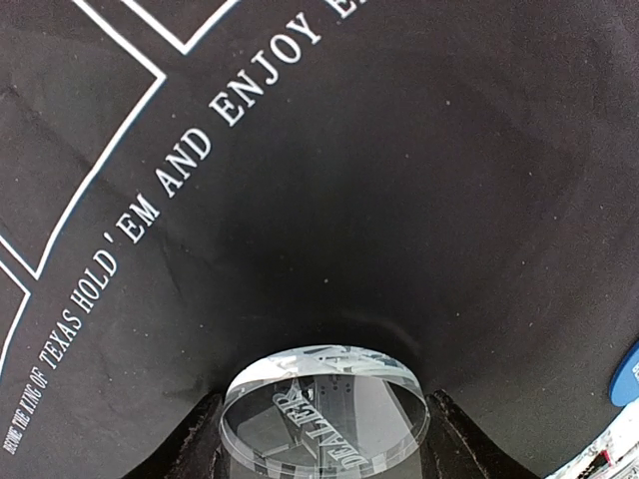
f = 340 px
Give me the range from the camera to the spot at pixel (x=350, y=151).
The depth is 73 millimetres.
How far would I have to move to get from the spot at pixel (x=24, y=239) to the spot at pixel (x=461, y=452) in a straight line?
Around 128 millimetres.
In this photo, does the spot at pixel (x=261, y=256) lie less than 200 millimetres from the point the shot was taken from? (Y/N)
Y.
From where this photo was taken, how far away is the spot at pixel (x=522, y=435)?
116 millimetres, roughly.
